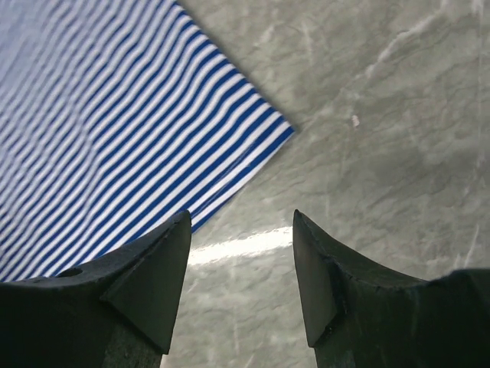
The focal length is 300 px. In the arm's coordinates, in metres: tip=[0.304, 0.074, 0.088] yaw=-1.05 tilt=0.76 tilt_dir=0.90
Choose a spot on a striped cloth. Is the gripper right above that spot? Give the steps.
Striped cloth: at (132, 126)
Spot straight below the gripper: (281, 189)
Error right in the picture ≈ -0.129 m
Error up in the picture ≈ 0.046 m
Picture right, in the arm's axes = (cos(yaw), sin(yaw)) = (cos(-1.05), sin(-1.05)) = (0.498, -0.867)
Picture up, in the arm's axes = (-sin(yaw), cos(yaw)) = (0.867, 0.498)
Move = error right × picture right + error up × picture up = -0.129 × (0.498, -0.867) + 0.046 × (0.867, 0.498) = (-0.024, 0.135) m
New position = tip + move = (0.304, 0.074) + (-0.024, 0.135) = (0.280, 0.209) m
Length of the move = √((-0.024)² + 0.135²) = 0.137 m
Lined up (within 0.02 m)? 0.137 ≥ 0.02, so no
